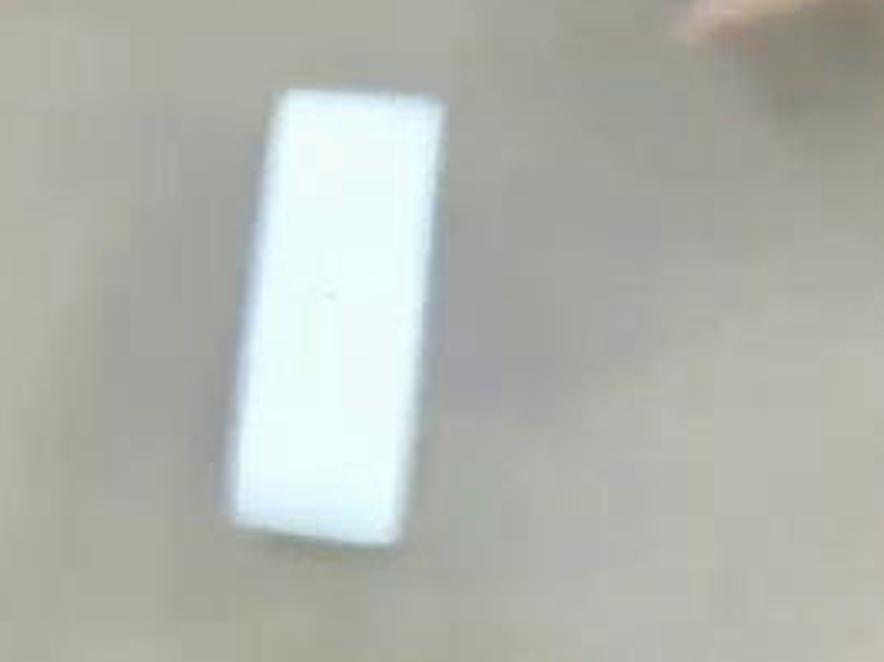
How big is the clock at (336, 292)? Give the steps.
Real span ≈ 13.1 cm
Edge pixels: (314, 539), (355, 92)
Span in pixels = √((355 - 314)² + (539 - 92)²) = 449 px
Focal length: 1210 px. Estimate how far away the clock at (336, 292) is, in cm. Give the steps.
Depth = focal length · real span / span in pixels = 1210 · 13.1 / 449 = 35.3 cm
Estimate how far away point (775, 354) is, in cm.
41.2
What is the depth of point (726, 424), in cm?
41.0
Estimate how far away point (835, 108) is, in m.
0.423
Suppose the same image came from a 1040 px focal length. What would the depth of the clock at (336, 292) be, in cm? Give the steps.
Depth = focal length · real span / span in pixels = 1040 · 13.1 / 449 = 30.3 cm
